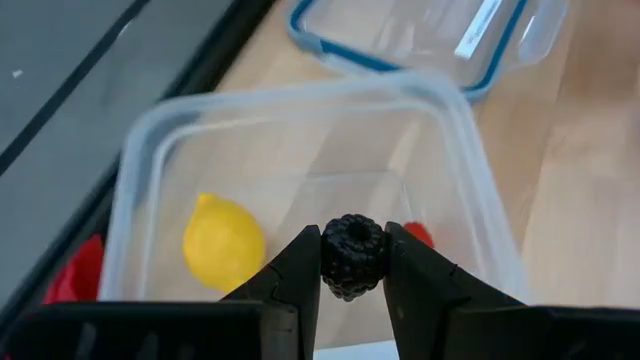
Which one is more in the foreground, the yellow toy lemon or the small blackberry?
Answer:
the small blackberry
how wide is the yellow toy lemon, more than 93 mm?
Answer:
nope
